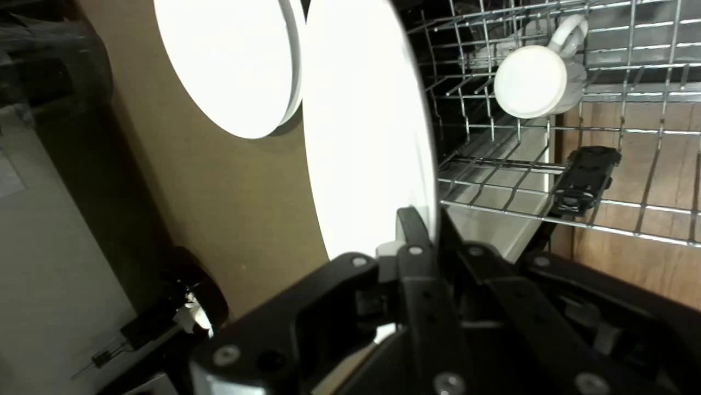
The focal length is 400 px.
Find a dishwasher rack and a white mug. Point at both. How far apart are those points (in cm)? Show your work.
Dishwasher rack: at (641, 51), depth ≈ 49.3 cm
White mug: at (541, 77), depth ≈ 45.4 cm
Difference in the image plane ≈ 14.8 cm
Depth difference = 49.3 - 45.4 = 3.9 cm
Distance = √(difference in the image plane² + depth difference²) = √(14.8² + 3.9²) = 15.3 cm
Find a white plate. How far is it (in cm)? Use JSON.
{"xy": [225, 37], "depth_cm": 37.4}
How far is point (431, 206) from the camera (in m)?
0.15
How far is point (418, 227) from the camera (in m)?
0.15
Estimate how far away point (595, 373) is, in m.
0.07
